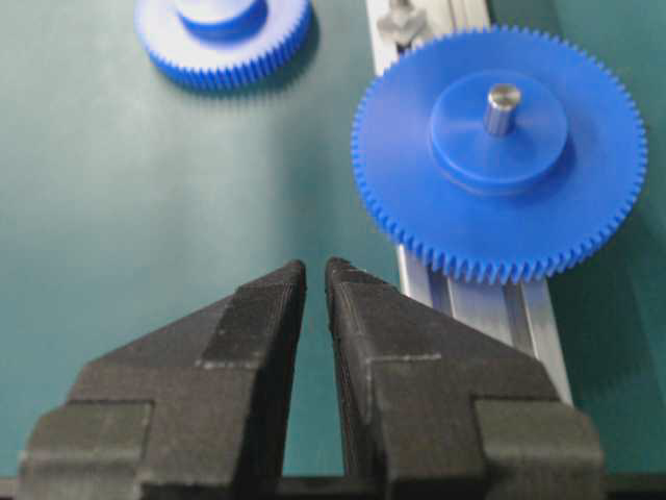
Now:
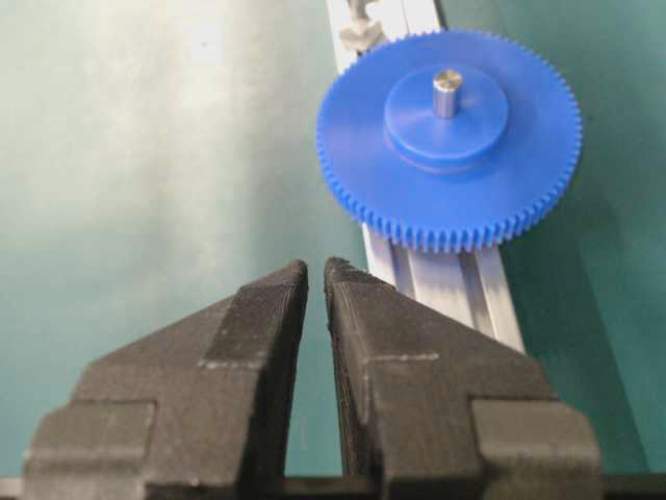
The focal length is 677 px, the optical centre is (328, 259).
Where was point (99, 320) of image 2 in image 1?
[107, 329]
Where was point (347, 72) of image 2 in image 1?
[387, 72]
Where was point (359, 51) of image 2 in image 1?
[399, 44]
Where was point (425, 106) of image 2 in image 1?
[475, 120]
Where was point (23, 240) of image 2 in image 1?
[27, 234]
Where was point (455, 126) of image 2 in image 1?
[507, 146]
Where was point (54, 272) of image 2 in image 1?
[60, 272]
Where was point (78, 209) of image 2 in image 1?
[87, 203]
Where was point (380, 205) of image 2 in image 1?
[418, 226]
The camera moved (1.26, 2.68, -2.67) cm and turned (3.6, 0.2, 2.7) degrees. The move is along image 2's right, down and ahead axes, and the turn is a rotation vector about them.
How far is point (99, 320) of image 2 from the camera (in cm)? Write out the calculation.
In image 1: (107, 329)
Lens distortion: small
With the camera's turn undone = (107, 329) rotated by (-3.6, -0.2, -2.7) degrees = (107, 383)
Shift in y = 383 - 320 = 63 px
Pixels from centre = 383 - 259 = 124 px
Depth = (focal length * move down - pixels from centre * move ahead) / shift = (677 * 2.68 - 124 * (-2.67)) / 63 = (1814.36 - (-331.08)) / 63 = 2145.44 / 63 = 34.1 cm
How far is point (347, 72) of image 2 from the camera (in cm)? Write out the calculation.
In image 1: (387, 72)
Lens distortion: small
With the camera's turn undone = (387, 72) rotated by (-3.6, -0.2, -2.7) degrees = (376, 115)
Shift in y = 115 - 72 = 43 px
Pixels from centre = 115 - 259 = -144 px
Depth = (focal length * move down - pixels from centre * move ahead) / shift = (677 * 2.68 - (-144) * (-2.67)) / 43 = (1814.36 - 384.48) / 43 = 1429.88 / 43 = 33.3 cm
